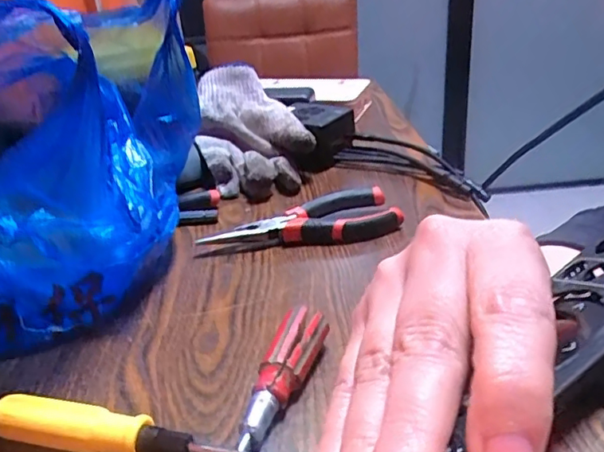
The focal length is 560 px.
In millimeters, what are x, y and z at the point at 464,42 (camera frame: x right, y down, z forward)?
(519, -585, 1777)

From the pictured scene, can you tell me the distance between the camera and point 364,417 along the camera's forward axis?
0.135 meters

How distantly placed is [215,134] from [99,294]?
0.255 m

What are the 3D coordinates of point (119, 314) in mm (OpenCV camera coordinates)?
(-117, 57, 359)

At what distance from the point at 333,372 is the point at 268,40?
47.49 inches

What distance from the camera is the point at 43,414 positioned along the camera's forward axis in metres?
0.265

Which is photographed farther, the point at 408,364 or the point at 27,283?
the point at 27,283

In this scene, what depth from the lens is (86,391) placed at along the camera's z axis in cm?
30.2

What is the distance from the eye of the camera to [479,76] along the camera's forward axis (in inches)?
72.86

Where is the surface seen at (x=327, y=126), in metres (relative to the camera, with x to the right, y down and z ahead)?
(0.026, -0.100, 0.556)

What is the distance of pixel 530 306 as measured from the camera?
0.125 meters

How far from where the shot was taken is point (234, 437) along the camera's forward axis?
0.267m

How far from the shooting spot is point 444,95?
1.766 metres

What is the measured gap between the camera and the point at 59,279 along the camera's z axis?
13.44 inches

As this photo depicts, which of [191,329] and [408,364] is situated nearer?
[408,364]

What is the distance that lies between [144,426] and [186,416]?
0.099 ft

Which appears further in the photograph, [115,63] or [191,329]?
[115,63]

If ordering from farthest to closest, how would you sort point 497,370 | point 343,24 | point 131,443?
point 343,24 > point 131,443 > point 497,370

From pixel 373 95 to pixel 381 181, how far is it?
0.860ft

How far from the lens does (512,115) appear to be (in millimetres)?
1967

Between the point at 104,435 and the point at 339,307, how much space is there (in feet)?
0.525

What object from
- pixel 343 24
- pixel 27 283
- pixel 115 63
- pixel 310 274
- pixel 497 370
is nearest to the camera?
pixel 497 370

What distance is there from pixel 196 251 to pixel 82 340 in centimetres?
12.1
